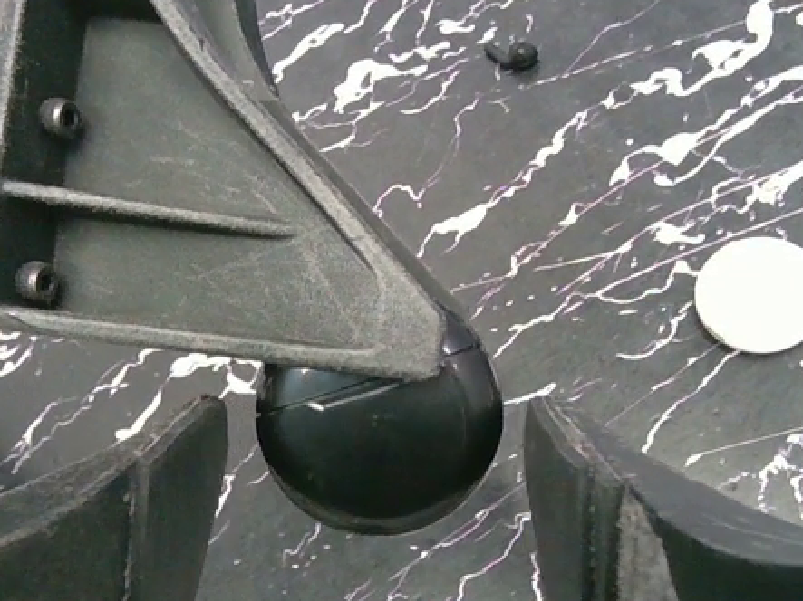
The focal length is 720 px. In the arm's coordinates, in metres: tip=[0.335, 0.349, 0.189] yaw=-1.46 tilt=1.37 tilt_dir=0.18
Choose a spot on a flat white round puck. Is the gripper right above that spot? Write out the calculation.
Flat white round puck: pixel (762, 292)
Spot straight below the gripper: (375, 407)
Error right in the image ≈ 0.114 m
Error up in the image ≈ 0.091 m
Image right, in the arm's axes = (cos(yaw), sin(yaw)) = (cos(-1.46), sin(-1.46)) = (0.111, -0.994)
Image up, in the arm's axes = (-sin(yaw), cos(yaw)) = (0.994, 0.111)
Move = error right × image right + error up × image up = 0.114 × (0.111, -0.994) + 0.091 × (0.994, 0.111) = (0.103, -0.103) m
Goal = tip + move = (0.335, 0.349) + (0.103, -0.103) = (0.438, 0.246) m
Length of the move = √(0.103² + (-0.103)²) = 0.146 m
Lined up (within 0.02 m)? 0.146 ≥ 0.02, so no
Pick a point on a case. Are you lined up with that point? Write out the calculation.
Case: pixel (379, 449)
Spot straight below the gripper: (375, 407)
Error right in the image ≈ 0.006 m
Error up in the image ≈ -0.013 m
Image right, in the arm's axes = (cos(yaw), sin(yaw)) = (cos(-1.46), sin(-1.46)) = (0.111, -0.994)
Image up, in the arm's axes = (-sin(yaw), cos(yaw)) = (0.994, 0.111)
Move = error right × image right + error up × image up = 0.006 × (0.111, -0.994) + (-0.013) × (0.994, 0.111) = (-0.012, -0.007) m
Goal = tip + move = (0.335, 0.349) + (-0.012, -0.007) = (0.323, 0.342) m
Length of the move = √((-0.012)² + (-0.007)²) = 0.014 m
Lined up (within 0.02 m)? 0.014 < 0.02, so yes
